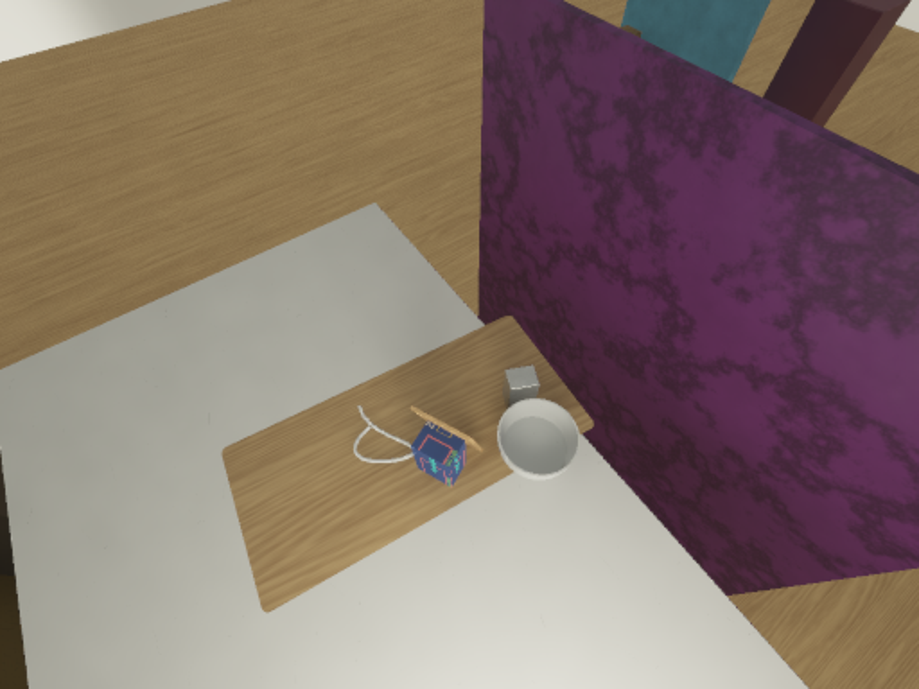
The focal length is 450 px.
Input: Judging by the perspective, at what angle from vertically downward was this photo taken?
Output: 33°.
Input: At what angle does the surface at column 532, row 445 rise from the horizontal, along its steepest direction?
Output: 0°.
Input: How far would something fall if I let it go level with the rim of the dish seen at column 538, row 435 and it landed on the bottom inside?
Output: 0.045 m.
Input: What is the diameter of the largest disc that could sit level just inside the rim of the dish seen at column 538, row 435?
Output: 0.116 m.
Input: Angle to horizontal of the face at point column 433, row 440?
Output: 0°.
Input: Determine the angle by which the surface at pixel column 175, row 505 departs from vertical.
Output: 90°.
